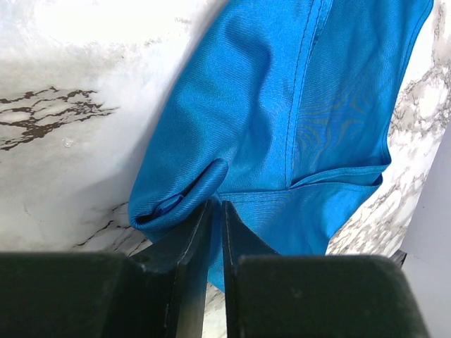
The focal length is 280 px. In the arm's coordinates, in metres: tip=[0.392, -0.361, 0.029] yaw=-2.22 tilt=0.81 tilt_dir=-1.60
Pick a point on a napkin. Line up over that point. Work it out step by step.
Napkin: at (282, 105)
Spot straight below the gripper: (212, 204)
Error right in the picture ≈ 0.059 m
Error up in the picture ≈ 0.045 m
Picture right, in the arm's axes = (cos(yaw), sin(yaw)) = (cos(-2.22), sin(-2.22)) = (-0.605, -0.797)
Picture up, in the arm's axes = (-sin(yaw), cos(yaw)) = (0.797, -0.605)
Move = error right × picture right + error up × picture up = 0.059 × (-0.605, -0.797) + 0.045 × (0.797, -0.605) = (0.000, -0.074) m
Goal = tip + move = (0.392, -0.361) + (0.000, -0.074) = (0.392, -0.435) m
Length of the move = √(0.000² + (-0.074)²) = 0.074 m
Lined up before moving (within 0.02 m)? 0.074 ≥ 0.02, so no
